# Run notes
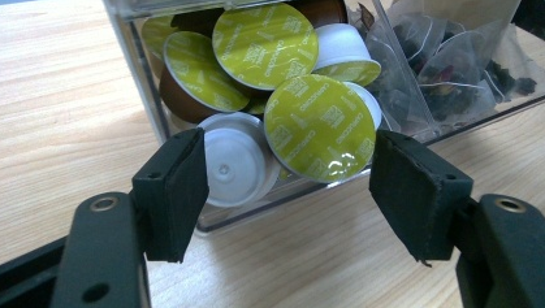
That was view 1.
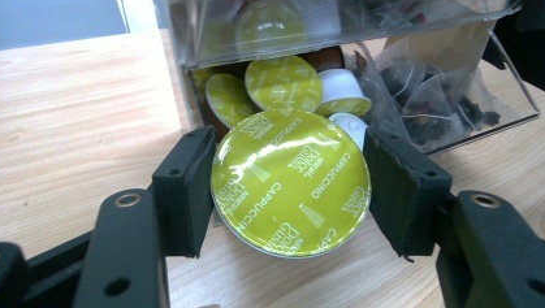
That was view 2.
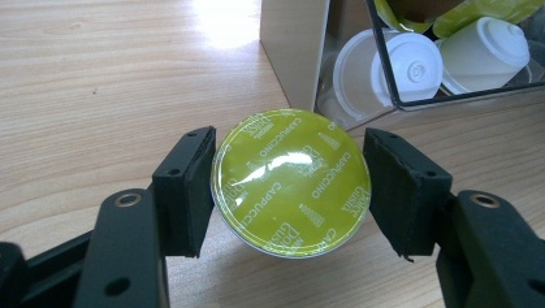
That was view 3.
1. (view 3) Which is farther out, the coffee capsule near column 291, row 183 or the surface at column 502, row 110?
The surface at column 502, row 110.
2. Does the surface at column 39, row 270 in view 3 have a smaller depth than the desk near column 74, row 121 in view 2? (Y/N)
Y.
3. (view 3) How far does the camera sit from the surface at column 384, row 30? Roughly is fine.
149 millimeters.
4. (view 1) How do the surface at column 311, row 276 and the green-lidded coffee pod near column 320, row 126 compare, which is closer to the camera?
The green-lidded coffee pod near column 320, row 126.
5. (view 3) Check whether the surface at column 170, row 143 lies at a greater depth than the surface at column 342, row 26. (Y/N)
Y.
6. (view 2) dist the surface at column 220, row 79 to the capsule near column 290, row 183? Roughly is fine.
133 millimeters.
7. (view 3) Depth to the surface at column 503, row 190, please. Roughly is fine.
187 millimeters.
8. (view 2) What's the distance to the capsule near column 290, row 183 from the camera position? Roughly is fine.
84 millimeters.
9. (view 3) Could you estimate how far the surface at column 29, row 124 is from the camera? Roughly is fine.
181 millimeters.
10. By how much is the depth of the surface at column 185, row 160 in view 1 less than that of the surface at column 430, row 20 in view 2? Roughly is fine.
117 millimeters.
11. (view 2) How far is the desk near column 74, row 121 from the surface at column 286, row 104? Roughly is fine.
248 millimeters.
